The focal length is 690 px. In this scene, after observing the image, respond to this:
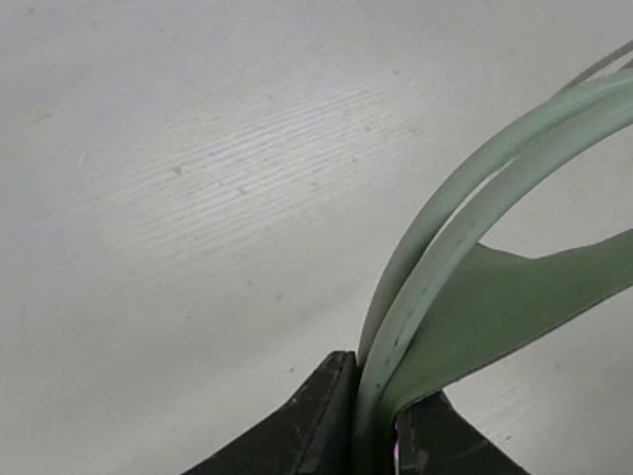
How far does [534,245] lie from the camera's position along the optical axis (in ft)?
1.68

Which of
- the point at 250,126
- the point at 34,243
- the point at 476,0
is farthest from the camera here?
the point at 476,0

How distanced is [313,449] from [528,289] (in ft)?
0.17

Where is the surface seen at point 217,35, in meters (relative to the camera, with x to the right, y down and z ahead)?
(-0.063, -0.131, 0.473)

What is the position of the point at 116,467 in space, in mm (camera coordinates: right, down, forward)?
(-118, 137, 417)

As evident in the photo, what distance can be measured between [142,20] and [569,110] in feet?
1.29

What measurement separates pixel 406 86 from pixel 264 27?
10.6 cm

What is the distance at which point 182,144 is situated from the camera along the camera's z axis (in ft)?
1.50

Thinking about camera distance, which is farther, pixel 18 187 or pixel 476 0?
pixel 476 0

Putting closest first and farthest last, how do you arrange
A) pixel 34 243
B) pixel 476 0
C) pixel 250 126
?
1. pixel 34 243
2. pixel 250 126
3. pixel 476 0

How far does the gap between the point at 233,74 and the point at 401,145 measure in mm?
124

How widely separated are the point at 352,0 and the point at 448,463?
1.521 ft

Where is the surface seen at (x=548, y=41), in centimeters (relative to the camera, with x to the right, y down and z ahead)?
(18.6, -15.8, 54.2)

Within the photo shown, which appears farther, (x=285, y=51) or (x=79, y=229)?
(x=285, y=51)

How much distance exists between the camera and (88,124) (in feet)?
1.46

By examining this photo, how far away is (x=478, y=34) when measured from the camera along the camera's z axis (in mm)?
526

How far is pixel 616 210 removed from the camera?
53.5 cm

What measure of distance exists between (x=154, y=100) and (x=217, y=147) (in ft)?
0.15

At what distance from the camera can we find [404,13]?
0.51 m

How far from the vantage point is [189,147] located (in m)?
0.46

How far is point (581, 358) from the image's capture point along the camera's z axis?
0.51m

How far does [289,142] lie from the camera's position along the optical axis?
475 mm

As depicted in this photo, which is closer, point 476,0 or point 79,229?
point 79,229
